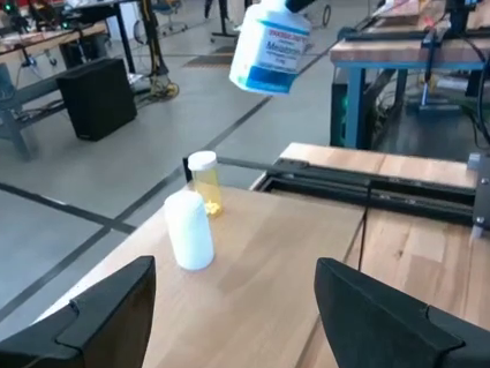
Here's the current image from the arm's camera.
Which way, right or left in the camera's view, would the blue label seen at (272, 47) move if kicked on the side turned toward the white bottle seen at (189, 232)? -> right
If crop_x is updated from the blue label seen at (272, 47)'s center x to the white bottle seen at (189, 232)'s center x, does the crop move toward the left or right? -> left
